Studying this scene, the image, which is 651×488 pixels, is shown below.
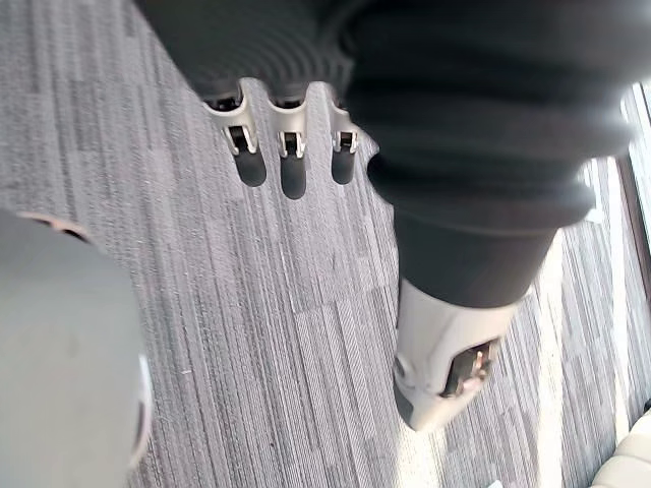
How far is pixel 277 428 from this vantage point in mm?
584

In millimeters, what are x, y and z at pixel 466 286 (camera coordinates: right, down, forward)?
(27, 7, 62)

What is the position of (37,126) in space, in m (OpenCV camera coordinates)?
(-0.424, -0.181, 0.439)

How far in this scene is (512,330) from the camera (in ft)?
3.334

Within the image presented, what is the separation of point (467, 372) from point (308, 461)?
2.180 ft

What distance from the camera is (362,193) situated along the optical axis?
750 millimetres

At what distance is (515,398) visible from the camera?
3.237ft

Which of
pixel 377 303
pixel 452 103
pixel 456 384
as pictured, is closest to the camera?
pixel 452 103

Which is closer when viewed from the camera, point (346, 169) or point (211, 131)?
point (346, 169)

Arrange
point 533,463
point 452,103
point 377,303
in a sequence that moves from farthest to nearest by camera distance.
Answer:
point 533,463
point 377,303
point 452,103

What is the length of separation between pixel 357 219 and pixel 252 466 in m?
0.538

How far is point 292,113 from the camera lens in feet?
0.508

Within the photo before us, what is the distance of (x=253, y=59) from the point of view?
0.206 feet

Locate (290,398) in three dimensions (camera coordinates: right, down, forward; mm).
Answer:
(-83, 285, 603)

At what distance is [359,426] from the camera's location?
26.85 inches

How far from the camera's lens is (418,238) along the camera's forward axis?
0.204 feet

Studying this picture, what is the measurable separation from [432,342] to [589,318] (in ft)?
5.552

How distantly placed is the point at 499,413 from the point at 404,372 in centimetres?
108.8

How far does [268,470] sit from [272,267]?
0.372 m

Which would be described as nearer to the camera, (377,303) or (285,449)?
(285,449)

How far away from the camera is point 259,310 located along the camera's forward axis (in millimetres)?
588

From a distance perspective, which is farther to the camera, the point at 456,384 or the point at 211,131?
the point at 211,131

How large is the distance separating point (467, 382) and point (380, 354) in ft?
2.274
